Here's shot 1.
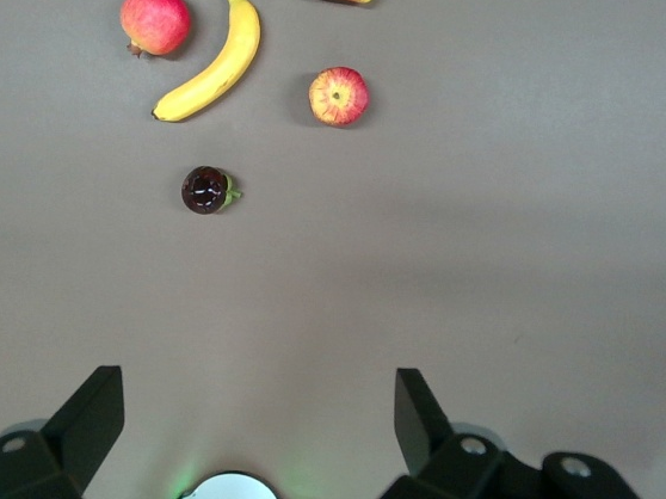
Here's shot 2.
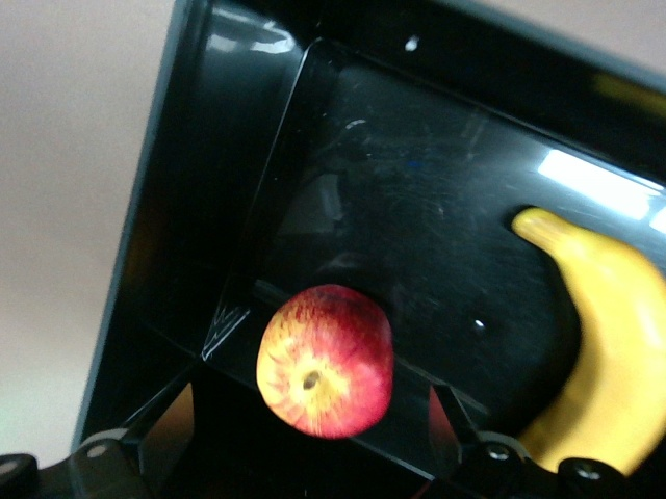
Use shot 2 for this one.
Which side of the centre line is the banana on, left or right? Right
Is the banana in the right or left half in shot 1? Left
